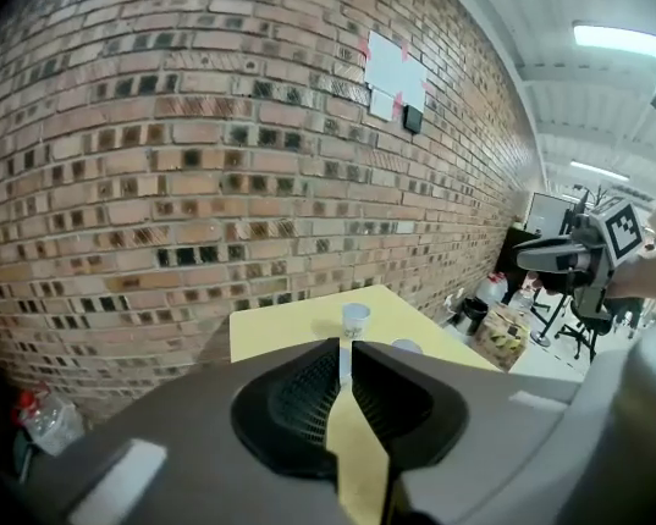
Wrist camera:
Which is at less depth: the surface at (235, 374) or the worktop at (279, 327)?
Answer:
the surface at (235, 374)
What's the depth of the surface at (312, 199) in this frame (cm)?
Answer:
51.3 cm
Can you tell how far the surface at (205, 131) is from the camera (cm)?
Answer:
32.5 cm
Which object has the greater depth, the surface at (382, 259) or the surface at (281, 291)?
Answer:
the surface at (382, 259)
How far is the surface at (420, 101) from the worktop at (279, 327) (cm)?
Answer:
94.2 cm
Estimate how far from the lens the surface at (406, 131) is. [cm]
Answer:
54.4 cm
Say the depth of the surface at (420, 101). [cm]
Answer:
51.1 cm
